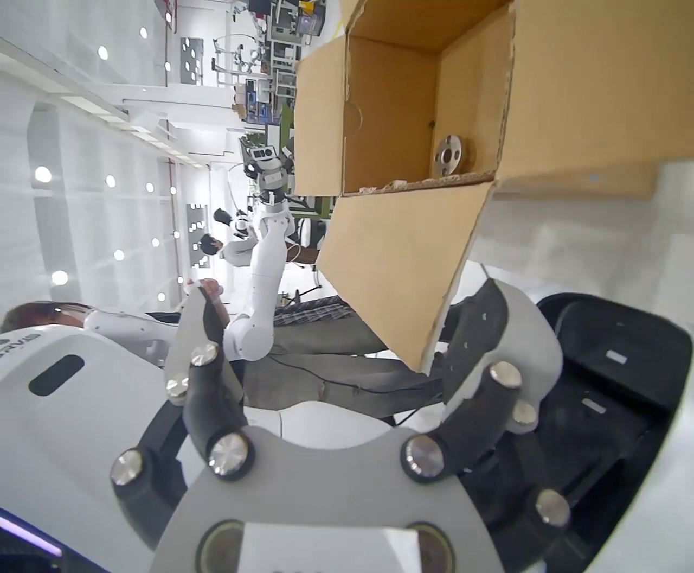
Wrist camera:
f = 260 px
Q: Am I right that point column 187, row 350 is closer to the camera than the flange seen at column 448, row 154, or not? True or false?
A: True.
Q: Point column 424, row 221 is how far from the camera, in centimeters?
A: 18.4 cm.
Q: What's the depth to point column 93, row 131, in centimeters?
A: About 441.4 cm from the camera.
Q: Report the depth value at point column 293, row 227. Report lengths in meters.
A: Close to 0.726 m.
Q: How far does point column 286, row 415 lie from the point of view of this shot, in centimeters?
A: Looks like 37.1 cm.
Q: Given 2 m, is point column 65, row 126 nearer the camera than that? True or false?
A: False.
